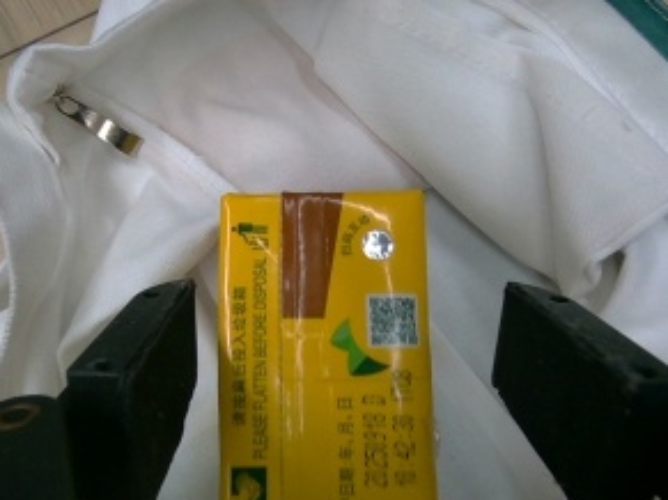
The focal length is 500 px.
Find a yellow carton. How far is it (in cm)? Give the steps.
Pixel: (327, 418)
Endpoints: (220, 367), (427, 363)
Size in pixels = sqrt((427 - 220)^2 + (367 - 363)^2) = 207 px
True size: about 3.8 cm
Depth = focal length * true size / size in pixels = 500 * 3.8 / 207 = 9.2 cm
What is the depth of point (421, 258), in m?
0.096
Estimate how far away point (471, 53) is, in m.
0.185
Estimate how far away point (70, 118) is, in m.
0.183
